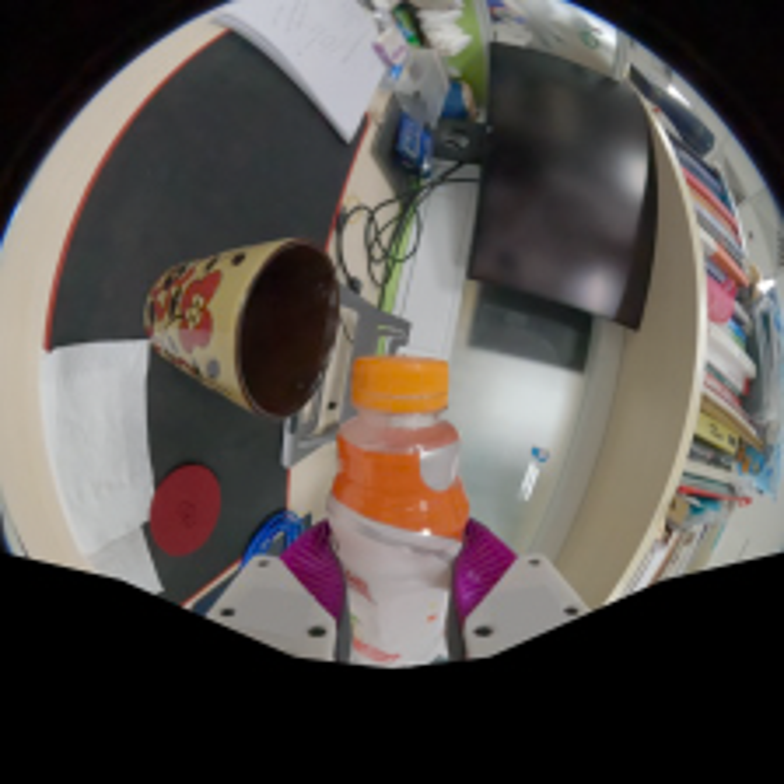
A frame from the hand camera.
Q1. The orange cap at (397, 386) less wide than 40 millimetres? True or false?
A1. True

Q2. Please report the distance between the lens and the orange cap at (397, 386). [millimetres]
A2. Around 96 millimetres.

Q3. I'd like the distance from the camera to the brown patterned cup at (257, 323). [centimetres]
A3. Estimated at 17.9 centimetres.

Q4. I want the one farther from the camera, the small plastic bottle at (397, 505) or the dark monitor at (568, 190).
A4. The dark monitor lies farther out.

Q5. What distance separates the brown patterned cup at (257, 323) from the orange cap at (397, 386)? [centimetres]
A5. About 12.9 centimetres, straight-line.

